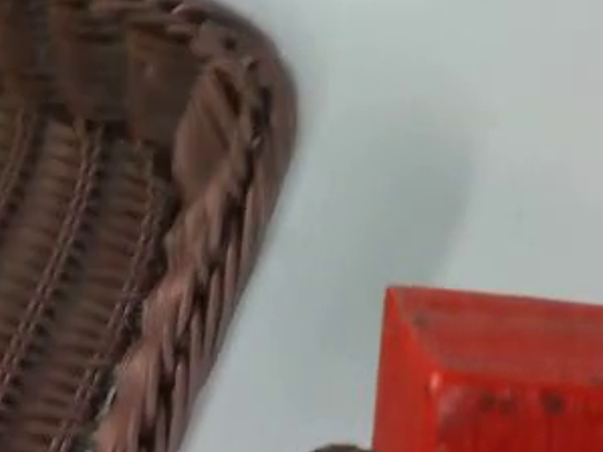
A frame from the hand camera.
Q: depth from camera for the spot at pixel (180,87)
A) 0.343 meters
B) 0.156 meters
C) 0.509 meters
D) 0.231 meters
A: A
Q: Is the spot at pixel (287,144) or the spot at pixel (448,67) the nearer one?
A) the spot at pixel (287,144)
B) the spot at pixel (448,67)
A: A
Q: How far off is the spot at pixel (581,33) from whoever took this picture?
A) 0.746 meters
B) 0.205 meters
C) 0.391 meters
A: C
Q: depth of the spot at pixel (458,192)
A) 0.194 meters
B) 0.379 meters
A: B
